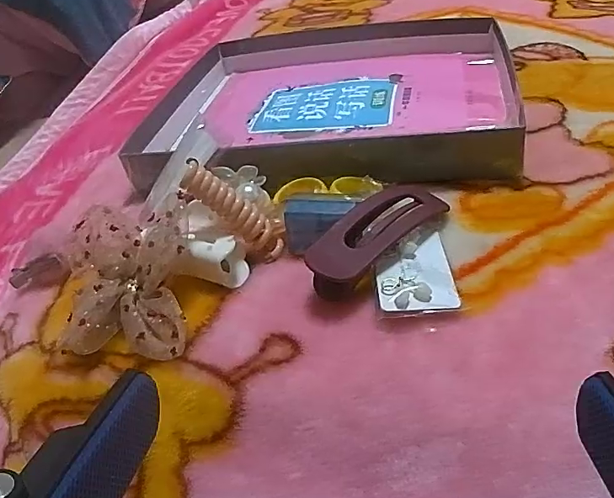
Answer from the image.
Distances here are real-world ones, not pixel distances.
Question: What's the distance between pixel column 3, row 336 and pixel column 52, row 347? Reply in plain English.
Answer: A string stretched from pixel column 3, row 336 to pixel column 52, row 347 would measure 6.1cm.

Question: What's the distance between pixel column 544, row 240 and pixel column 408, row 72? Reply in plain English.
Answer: A string stretched from pixel column 544, row 240 to pixel column 408, row 72 would measure 25.6cm.

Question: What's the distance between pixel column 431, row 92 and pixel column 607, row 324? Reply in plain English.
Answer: A string stretched from pixel column 431, row 92 to pixel column 607, row 324 would measure 27.2cm.

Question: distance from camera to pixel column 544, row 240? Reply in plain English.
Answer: The distance from the camera to pixel column 544, row 240 is 27.6cm.

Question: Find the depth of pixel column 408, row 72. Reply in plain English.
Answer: Looking through the camera, pixel column 408, row 72 is about 46.7cm away.

